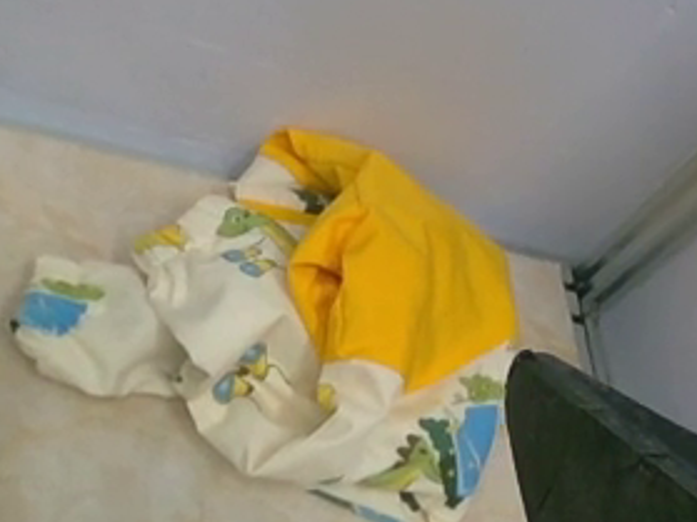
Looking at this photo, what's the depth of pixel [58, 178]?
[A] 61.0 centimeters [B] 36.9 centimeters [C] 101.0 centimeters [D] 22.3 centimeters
A
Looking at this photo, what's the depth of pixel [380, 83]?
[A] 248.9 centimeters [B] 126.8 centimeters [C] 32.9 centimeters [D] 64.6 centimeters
D
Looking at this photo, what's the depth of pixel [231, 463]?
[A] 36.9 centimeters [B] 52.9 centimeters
B
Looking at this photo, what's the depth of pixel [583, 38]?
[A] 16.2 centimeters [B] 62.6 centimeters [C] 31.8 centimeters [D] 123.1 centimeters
B
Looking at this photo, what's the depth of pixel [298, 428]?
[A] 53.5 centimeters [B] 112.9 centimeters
A
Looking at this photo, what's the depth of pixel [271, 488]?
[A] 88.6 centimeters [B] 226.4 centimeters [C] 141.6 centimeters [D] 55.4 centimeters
D
